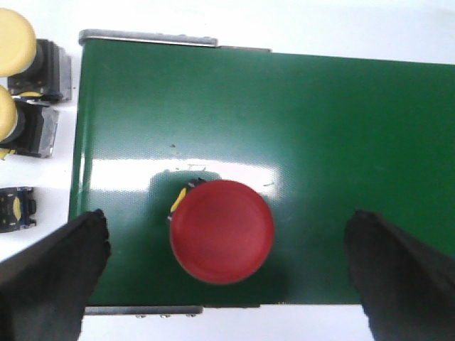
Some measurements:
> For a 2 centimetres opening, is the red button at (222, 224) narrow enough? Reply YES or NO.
NO
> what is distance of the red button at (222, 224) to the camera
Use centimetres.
It's about 14.3 centimetres away.
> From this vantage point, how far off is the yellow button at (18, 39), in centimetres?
It's about 18.9 centimetres away.
